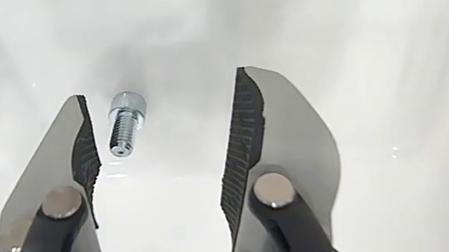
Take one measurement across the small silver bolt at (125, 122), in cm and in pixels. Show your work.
True span: about 2.3 cm
Endpoints: (123, 157), (128, 91)
Span in pixels = sqrt((128 - 123)^2 + (157 - 91)^2) = 66 px
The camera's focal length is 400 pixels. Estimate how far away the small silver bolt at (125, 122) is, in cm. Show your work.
Distance from the camera = focal length * true span / span in pixels = 400 * 2.3 / 66 = 13.9 cm
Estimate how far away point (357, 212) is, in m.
0.19
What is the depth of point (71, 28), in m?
0.12
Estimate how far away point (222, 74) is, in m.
0.13
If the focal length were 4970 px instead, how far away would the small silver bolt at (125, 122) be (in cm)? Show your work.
Distance from the camera = focal length * true span / span in pixels = 4970 * 2.3 / 66 = 173.2 cm
